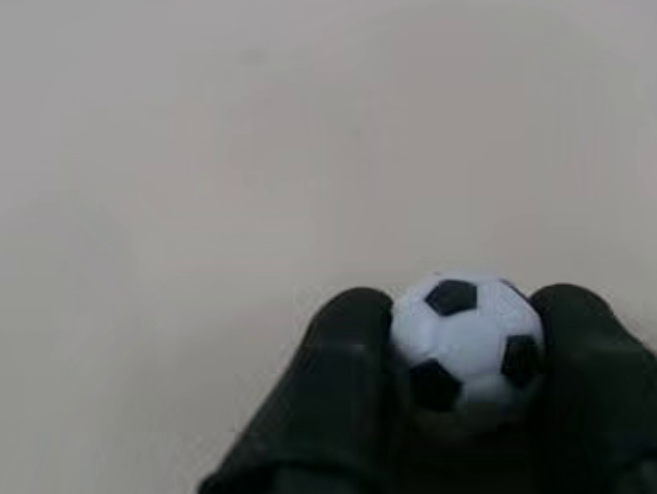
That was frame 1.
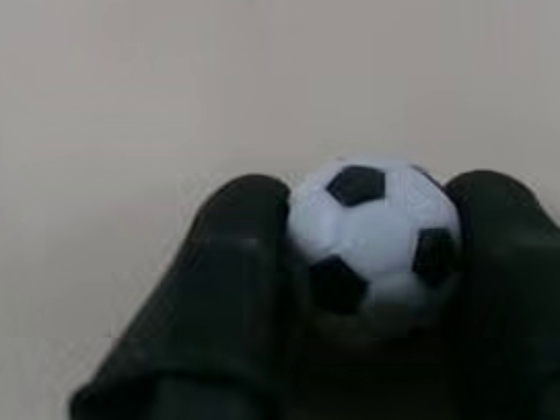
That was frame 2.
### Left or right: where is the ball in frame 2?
Right

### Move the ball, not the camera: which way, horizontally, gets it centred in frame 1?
Left

